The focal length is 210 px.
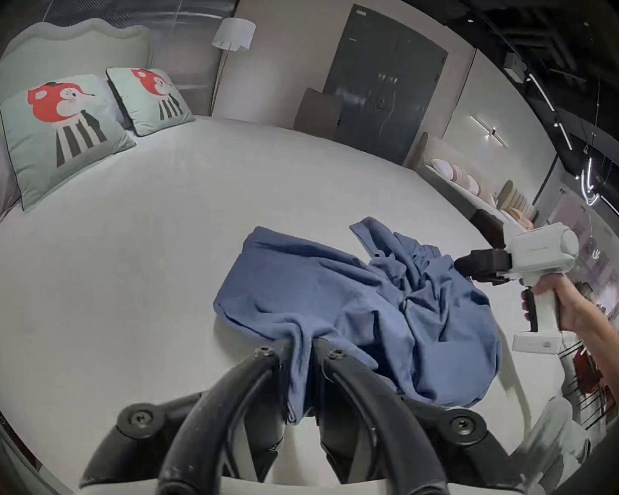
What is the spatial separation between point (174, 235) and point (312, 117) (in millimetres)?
1827

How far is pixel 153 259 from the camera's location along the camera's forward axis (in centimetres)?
20.6

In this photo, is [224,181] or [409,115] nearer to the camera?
[224,181]

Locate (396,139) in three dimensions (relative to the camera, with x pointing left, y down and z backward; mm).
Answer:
(-1244, -1566, -2581)

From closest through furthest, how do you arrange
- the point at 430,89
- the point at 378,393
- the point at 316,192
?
the point at 378,393 → the point at 316,192 → the point at 430,89

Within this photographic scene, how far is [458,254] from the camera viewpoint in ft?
1.519

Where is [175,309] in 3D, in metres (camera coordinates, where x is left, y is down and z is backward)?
(0.132, 0.061, -0.173)

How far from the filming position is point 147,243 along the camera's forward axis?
8.65 inches

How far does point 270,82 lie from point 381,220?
2571mm

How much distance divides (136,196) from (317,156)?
2.068 feet

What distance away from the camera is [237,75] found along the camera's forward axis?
188.2cm

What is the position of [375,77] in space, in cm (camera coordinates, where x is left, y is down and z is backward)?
(-85.6, -220.6, -202.6)

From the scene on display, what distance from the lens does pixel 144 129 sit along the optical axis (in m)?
0.555

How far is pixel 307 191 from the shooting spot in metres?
0.459

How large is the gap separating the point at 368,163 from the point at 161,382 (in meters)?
1.057

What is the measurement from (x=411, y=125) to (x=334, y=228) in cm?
303.4

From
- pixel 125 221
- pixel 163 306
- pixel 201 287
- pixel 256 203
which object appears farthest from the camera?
pixel 256 203

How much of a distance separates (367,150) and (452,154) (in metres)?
1.328

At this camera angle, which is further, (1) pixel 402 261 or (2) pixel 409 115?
(2) pixel 409 115

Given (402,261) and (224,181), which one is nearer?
(402,261)

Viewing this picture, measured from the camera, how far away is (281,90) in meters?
2.085

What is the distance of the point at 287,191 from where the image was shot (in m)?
0.431

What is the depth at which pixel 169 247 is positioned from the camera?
228 millimetres
